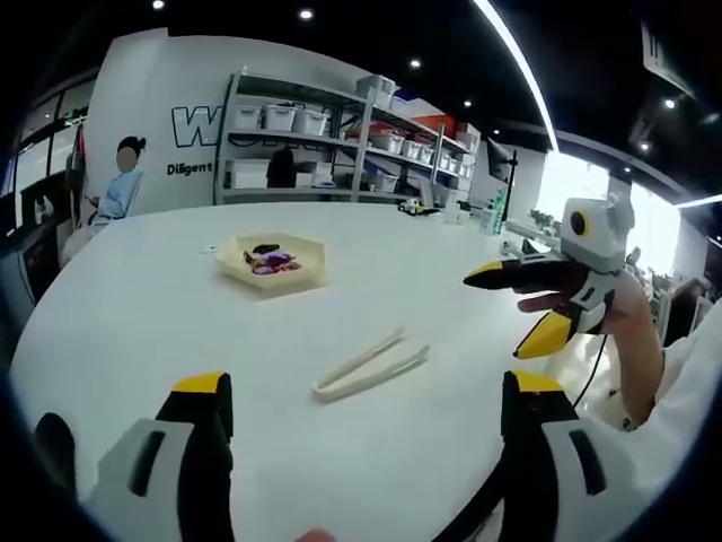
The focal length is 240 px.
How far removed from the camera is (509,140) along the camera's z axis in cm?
412.2

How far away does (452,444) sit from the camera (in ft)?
0.511

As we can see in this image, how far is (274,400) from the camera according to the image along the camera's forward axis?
0.586 feet

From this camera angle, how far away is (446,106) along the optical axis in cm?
352.5

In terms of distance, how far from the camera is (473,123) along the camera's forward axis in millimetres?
3967

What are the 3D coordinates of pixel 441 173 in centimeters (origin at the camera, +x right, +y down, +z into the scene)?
(130.7, -166.9, 372.5)

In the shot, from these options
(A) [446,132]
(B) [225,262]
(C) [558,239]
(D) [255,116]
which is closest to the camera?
(B) [225,262]

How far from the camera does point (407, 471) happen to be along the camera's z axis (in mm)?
132

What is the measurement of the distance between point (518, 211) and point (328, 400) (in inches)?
218.49

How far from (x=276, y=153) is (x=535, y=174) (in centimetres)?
507.3

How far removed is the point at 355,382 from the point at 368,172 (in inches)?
129.85

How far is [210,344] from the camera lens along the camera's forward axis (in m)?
0.217

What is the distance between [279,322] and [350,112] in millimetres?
3051

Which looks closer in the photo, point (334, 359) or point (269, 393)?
point (269, 393)

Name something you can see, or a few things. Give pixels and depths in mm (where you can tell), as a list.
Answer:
- white bench (137, 305)
- shallow yellow tray (276, 274): 335 mm

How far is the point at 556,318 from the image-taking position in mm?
137

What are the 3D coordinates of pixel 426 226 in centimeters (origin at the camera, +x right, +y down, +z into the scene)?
(27.5, -19.7, 103.6)

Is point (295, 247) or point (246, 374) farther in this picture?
point (295, 247)
